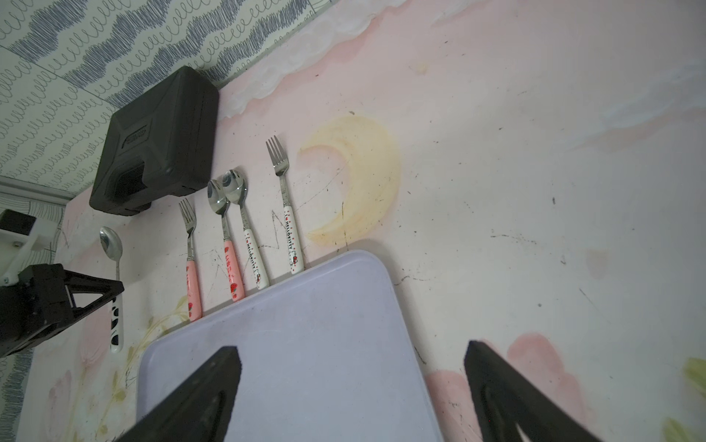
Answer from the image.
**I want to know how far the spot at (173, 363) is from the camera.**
approx. 332mm

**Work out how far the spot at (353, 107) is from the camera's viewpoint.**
approx. 314mm

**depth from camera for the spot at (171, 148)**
approx. 354mm

